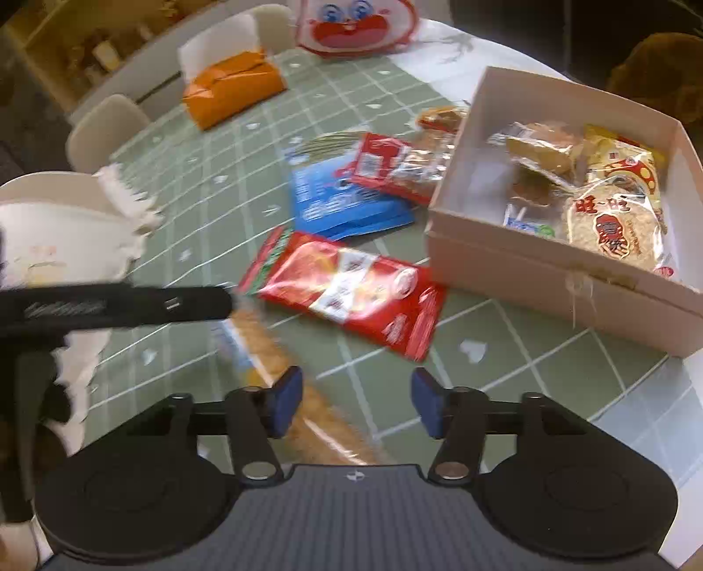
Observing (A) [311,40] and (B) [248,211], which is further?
(A) [311,40]

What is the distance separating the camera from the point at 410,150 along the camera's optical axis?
0.25m

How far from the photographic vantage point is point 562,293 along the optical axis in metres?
0.16

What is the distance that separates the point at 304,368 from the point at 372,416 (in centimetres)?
5.6

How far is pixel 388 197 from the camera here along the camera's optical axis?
249 mm

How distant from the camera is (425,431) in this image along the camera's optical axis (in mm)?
173

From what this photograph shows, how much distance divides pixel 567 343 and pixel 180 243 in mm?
357

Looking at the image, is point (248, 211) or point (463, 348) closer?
point (463, 348)

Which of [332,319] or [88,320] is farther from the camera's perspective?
[332,319]

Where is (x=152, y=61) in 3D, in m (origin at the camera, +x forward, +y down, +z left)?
(0.840, -0.914, 0.790)

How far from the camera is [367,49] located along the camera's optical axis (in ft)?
1.36

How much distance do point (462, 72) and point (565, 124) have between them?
0.596 ft

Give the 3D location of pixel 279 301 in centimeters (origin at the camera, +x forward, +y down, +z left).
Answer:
(22.6, 0.3, 5.3)

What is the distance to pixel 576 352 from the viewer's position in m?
0.17

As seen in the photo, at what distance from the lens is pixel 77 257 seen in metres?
0.29

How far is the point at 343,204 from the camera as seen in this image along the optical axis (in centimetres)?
25.3

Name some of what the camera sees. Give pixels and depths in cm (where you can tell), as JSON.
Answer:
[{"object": "pink box", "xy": [540, 268], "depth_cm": 14.8}, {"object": "red packet", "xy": [346, 289], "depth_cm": 21.7}, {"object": "blue packet", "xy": [343, 202], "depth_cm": 25.4}, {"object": "red-and-clear biscuit pack", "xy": [395, 164]}, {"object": "cream cloth bag", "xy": [57, 237]}]

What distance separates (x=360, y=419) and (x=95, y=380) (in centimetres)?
28.9
